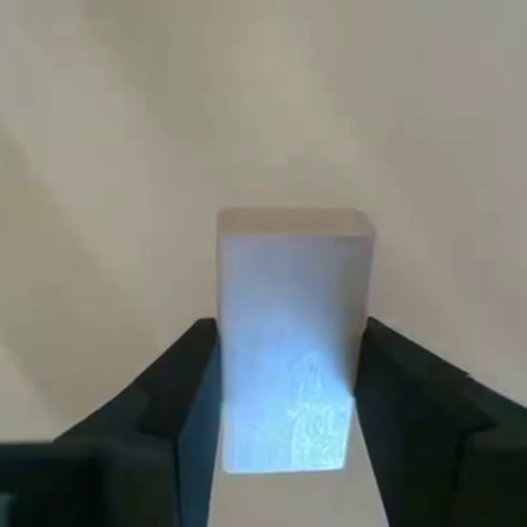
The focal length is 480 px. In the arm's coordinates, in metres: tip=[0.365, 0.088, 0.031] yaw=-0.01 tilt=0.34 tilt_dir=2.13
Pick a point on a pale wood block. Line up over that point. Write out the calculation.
Pale wood block: pixel (296, 315)
Spot straight below the gripper: (285, 343)
Error right in the picture ≈ 0.004 m
Error up in the picture ≈ 0.009 m
Picture right, in the arm's axes = (cos(yaw), sin(yaw)) = (cos(-0.01), sin(-0.01)) = (1.000, -0.010)
Picture up, in the arm's axes = (-sin(yaw), cos(yaw)) = (0.010, 1.000)
Move = error right · picture right + error up · picture up = 0.004 · (1.000, -0.010) + 0.009 · (0.010, 1.000) = (0.004, 0.009) m
Target = tip + move = (0.365, 0.088) + (0.004, 0.009) = (0.369, 0.097) m
Length of the move = √(0.004² + 0.009²) = 0.010 m
Already lined up (within 0.02 m)? 0.010 < 0.02, so yes
